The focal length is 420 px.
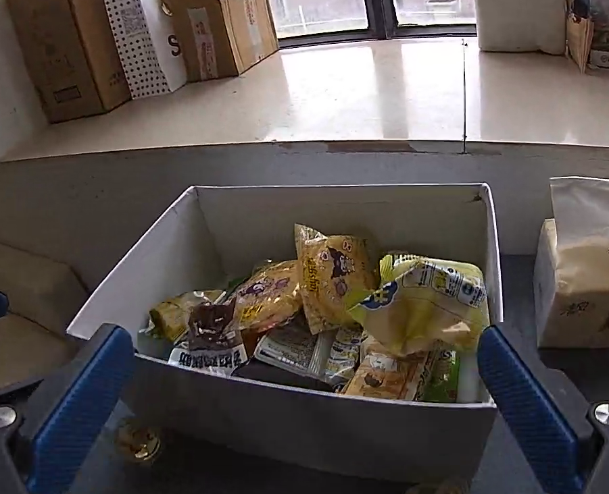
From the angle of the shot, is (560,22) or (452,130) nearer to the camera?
(452,130)

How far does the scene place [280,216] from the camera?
1.312 feet

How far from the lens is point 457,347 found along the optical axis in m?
0.229

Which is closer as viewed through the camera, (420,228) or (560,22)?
(420,228)

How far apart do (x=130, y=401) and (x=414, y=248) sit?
0.282 metres

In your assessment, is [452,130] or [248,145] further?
[248,145]

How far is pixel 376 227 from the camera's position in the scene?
372mm

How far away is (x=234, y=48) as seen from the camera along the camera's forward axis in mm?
725

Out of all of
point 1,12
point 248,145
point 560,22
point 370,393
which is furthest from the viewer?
point 1,12

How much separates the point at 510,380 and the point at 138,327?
1.065 feet

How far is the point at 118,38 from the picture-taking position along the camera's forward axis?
0.707m

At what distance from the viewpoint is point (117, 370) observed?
0.098m

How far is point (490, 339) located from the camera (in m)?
0.103

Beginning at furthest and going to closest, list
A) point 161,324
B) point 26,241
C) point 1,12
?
point 26,241
point 1,12
point 161,324

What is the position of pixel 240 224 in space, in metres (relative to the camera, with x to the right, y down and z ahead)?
(-0.065, -0.023, 0.422)

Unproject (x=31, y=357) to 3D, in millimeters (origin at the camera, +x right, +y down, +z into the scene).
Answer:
(-623, 269, 785)

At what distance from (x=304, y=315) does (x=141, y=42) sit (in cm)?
68.6

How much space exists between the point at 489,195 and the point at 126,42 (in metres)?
0.746

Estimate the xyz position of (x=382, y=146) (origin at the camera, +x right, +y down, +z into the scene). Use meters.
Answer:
(0.078, -0.100, 0.403)

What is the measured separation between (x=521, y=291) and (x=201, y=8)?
0.716m

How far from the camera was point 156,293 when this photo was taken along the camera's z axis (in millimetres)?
369

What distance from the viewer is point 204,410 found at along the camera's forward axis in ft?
0.849

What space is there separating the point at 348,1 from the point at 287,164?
61.1 centimetres
